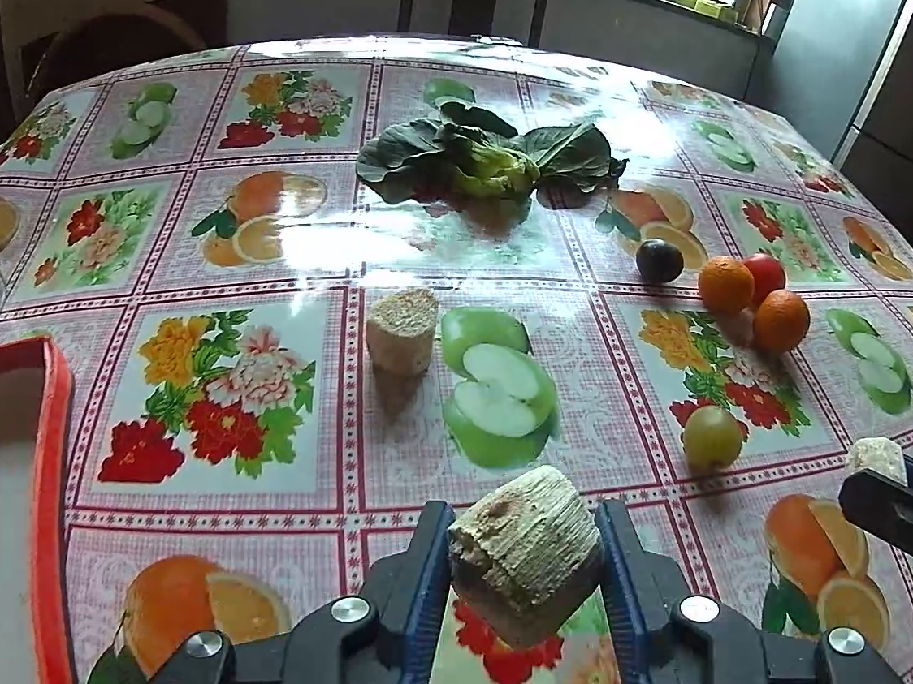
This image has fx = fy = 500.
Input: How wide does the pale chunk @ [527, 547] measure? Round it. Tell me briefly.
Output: Probably around 0.03 m.
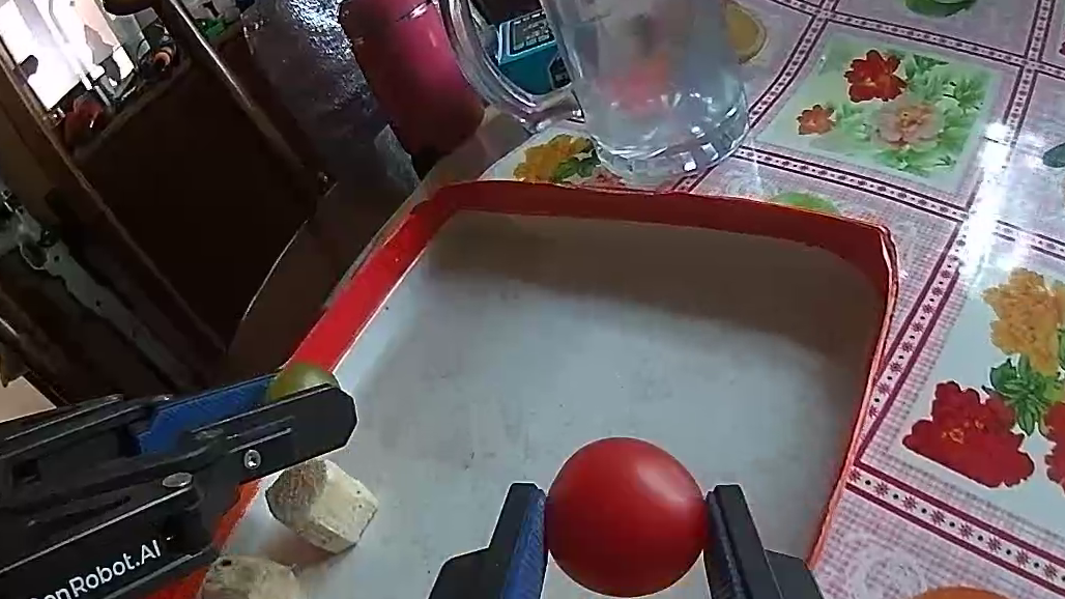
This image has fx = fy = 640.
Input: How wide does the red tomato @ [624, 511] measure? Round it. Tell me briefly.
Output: Probably around 0.03 m.
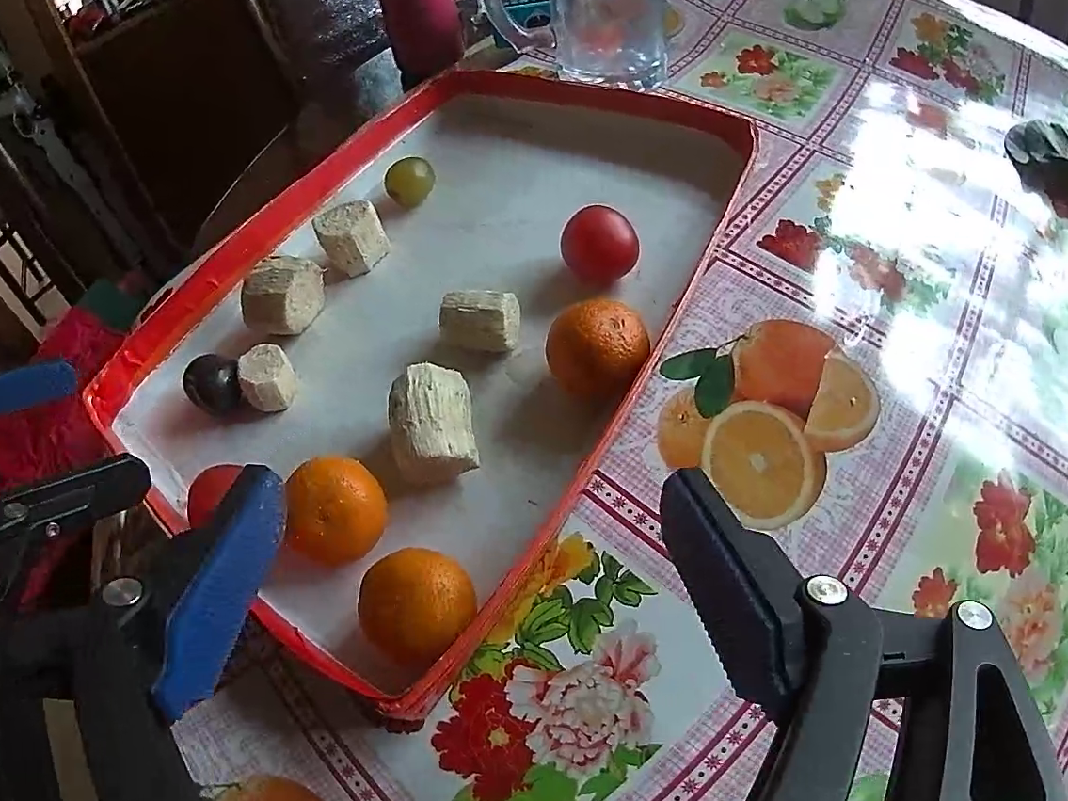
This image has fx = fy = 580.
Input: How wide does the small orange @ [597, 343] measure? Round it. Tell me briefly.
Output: Probably around 0.04 m.
